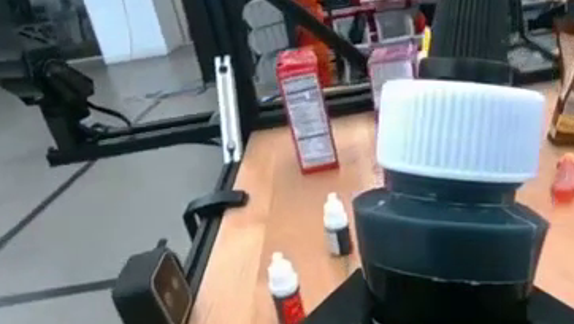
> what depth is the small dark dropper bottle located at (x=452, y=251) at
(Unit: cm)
About 7.0 centimetres.
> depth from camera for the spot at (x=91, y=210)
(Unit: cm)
Its depth is about 298.8 centimetres.
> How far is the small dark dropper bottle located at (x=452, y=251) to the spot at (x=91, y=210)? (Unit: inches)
Just about 122.7 inches.
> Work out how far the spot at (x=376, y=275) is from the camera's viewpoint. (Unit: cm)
7.9 centimetres from the camera.
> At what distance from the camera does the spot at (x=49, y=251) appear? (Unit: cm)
The spot at (x=49, y=251) sits about 260.0 centimetres away.
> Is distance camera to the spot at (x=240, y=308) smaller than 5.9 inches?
nope
